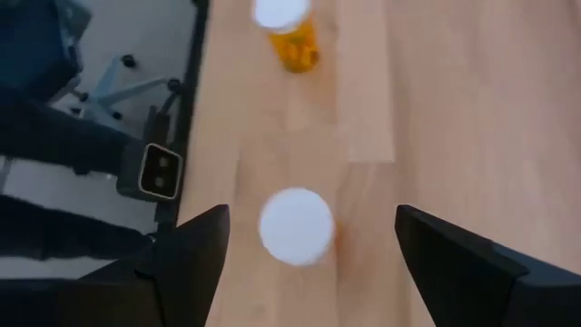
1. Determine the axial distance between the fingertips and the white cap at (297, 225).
2.1 in.
